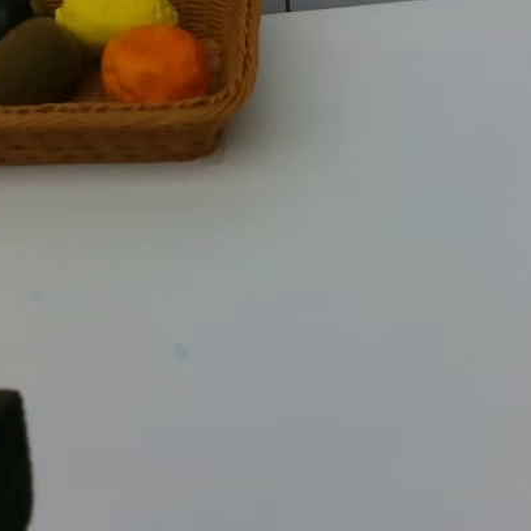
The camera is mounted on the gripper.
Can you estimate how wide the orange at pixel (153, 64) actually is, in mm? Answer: 70 mm
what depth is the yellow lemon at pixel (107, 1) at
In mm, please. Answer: 573 mm
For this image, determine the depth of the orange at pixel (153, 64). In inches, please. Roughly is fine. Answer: 20 in
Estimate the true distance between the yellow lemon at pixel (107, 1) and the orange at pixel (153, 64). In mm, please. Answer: 86 mm
